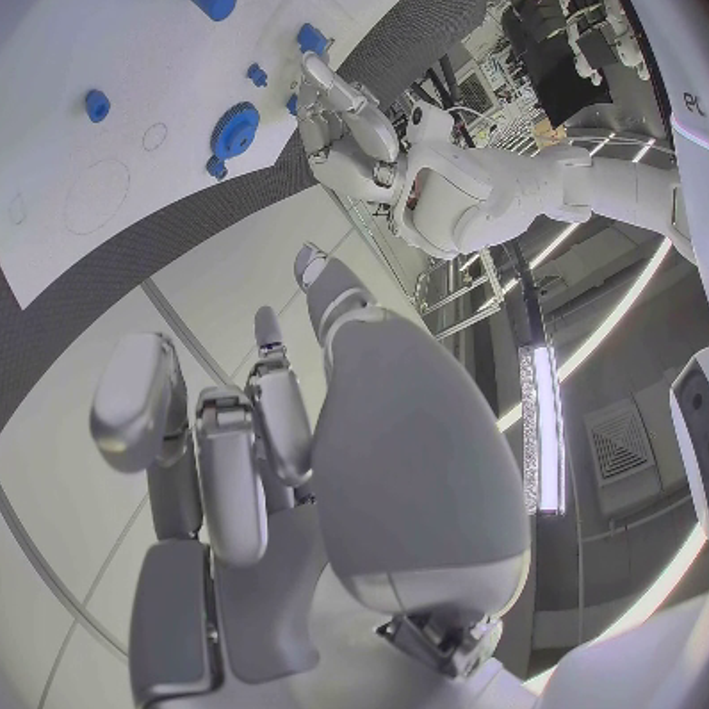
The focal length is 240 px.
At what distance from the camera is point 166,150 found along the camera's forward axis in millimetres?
159

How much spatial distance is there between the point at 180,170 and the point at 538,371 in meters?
0.835

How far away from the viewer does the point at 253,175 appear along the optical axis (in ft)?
1.213

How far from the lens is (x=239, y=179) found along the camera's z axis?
13.37 inches

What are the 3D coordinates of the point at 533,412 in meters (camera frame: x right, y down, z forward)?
(0.496, 0.124, 0.559)

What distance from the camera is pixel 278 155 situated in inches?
14.77

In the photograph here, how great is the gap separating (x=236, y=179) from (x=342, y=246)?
3.446 feet

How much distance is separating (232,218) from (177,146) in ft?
0.981

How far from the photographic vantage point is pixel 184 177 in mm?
214

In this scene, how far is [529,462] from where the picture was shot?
20.74 inches

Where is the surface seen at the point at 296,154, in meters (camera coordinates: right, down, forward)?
(-0.115, -0.334, 0.427)

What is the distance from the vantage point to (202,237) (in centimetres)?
39.3

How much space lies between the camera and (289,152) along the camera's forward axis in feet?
1.310

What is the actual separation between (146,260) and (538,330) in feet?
3.024

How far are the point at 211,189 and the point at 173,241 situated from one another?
95 mm

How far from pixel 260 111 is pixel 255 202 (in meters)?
0.269

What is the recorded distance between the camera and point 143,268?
27.9cm

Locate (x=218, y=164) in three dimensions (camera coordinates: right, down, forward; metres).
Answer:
(-0.163, -0.188, 0.232)
